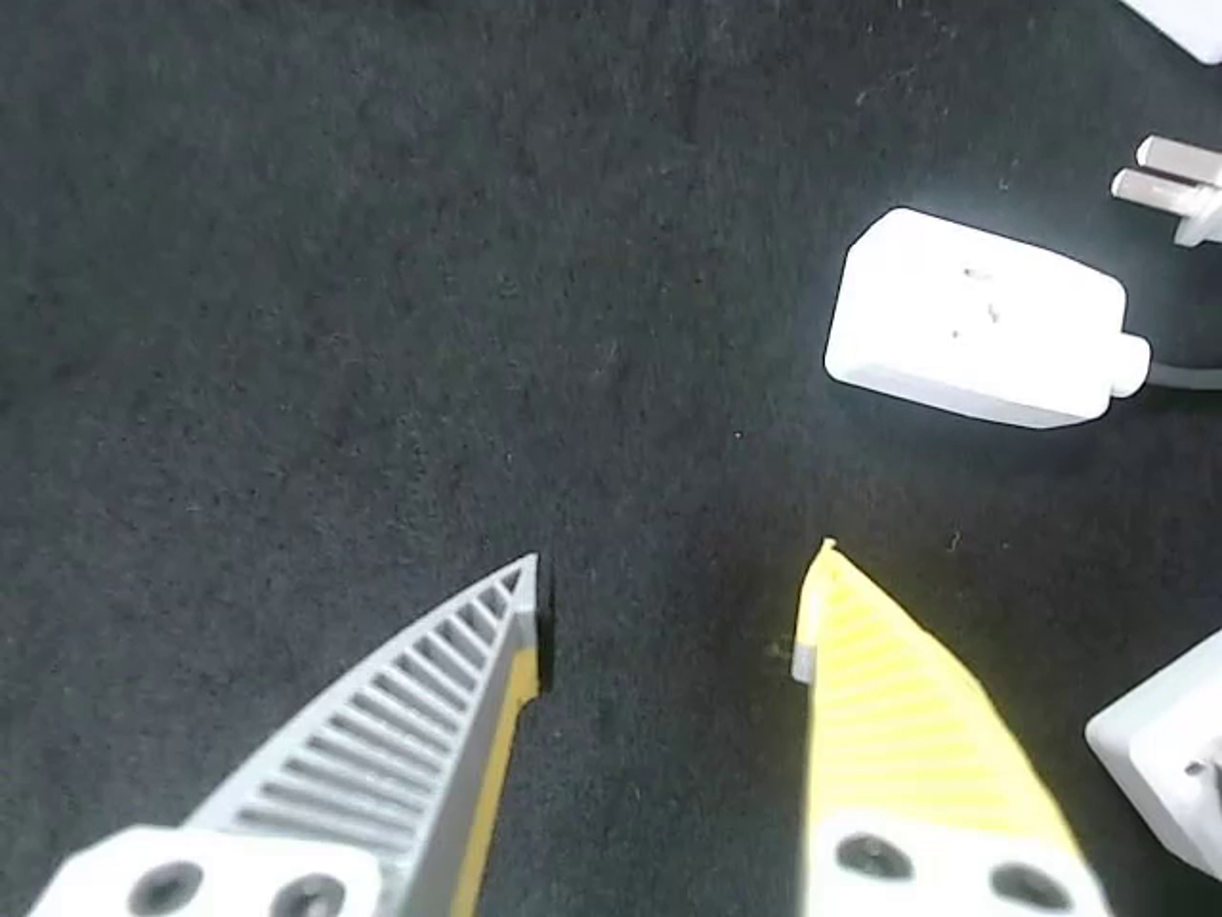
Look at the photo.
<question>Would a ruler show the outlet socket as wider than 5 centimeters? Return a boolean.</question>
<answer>false</answer>
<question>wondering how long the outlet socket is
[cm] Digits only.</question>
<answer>5.8</answer>
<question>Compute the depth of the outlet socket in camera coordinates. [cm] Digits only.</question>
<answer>15.5</answer>
